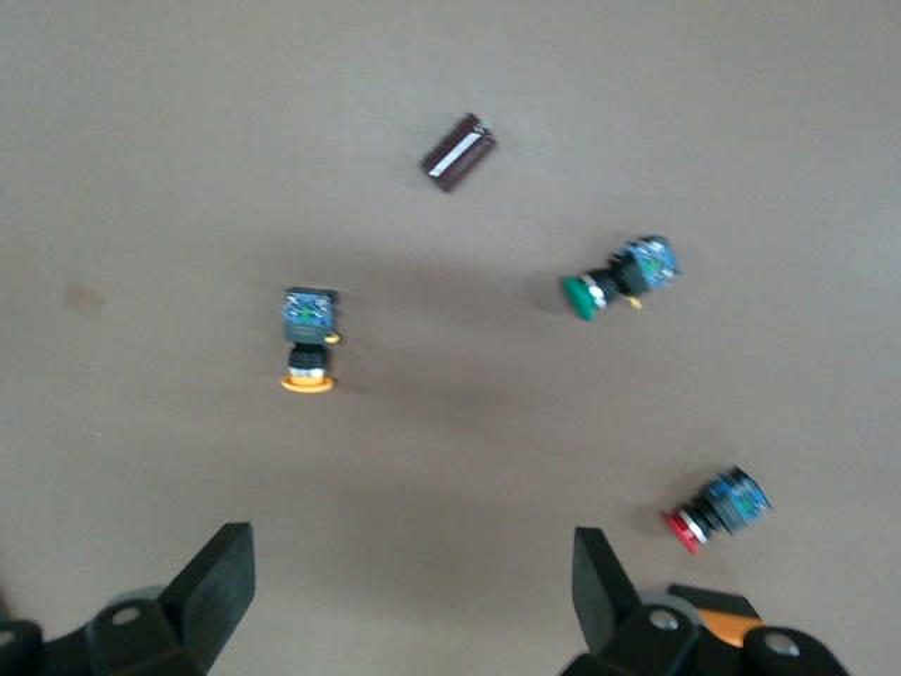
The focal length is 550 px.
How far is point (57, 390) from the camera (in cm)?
45.4
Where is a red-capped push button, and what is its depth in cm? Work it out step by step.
Pixel: (717, 507)
Edge pixels: (678, 540), (756, 484)
Apparent size = sqrt((756 - 678)**2 + (540 - 484)**2) = 96 px
True size ~ 7.9 cm
Depth = focal length * true size / apparent size = 550 * 7.9 / 96 = 45.3 cm
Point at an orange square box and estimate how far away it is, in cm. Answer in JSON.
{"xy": [725, 620], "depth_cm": 47.2}
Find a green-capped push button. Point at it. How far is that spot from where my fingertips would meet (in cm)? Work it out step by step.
Where the fingertips would meet: pixel (418, 538), depth ~ 16.4 cm
Green-capped push button: pixel (618, 279), depth ~ 40.5 cm
Forward = object depth - fingertip depth = 40.5 - 16.4 = 24.1 cm
Right of the fingertips ~ 13.3 cm
Down from the fingertips ~ -10.5 cm
Distance = sqrt(forward**2 + right**2 + down**2) = sqrt(24.1**2 + 13.3**2 + (-10.5)**2) = 29.5 cm
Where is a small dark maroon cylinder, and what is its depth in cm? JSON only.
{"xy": [459, 151], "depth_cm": 38.0}
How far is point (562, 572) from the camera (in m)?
0.499
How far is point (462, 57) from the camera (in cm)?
38.8
